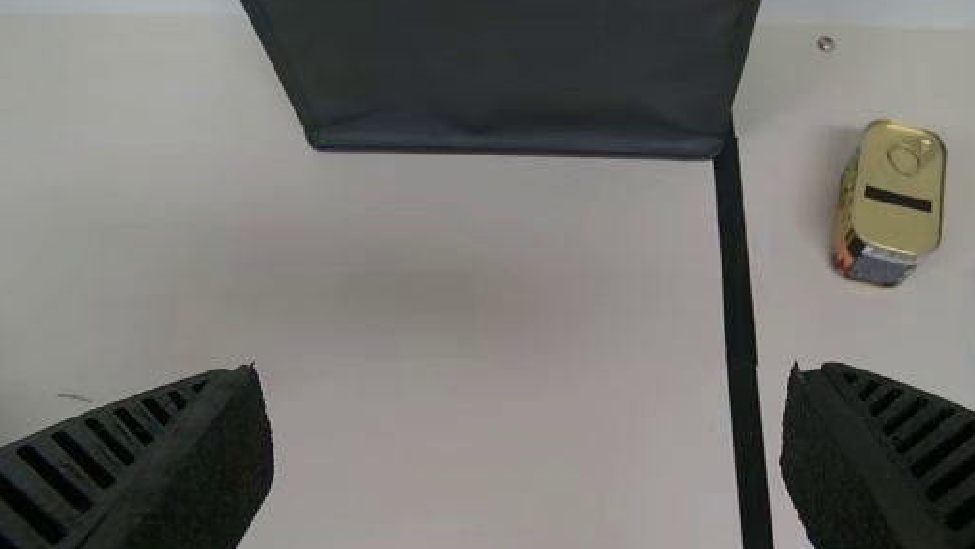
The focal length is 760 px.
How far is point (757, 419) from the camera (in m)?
0.458
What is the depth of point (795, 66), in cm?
57.6
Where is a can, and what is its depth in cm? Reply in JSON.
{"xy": [893, 185], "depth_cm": 47.5}
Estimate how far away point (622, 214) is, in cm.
51.7
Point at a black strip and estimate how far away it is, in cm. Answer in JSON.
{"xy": [730, 267], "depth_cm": 50.2}
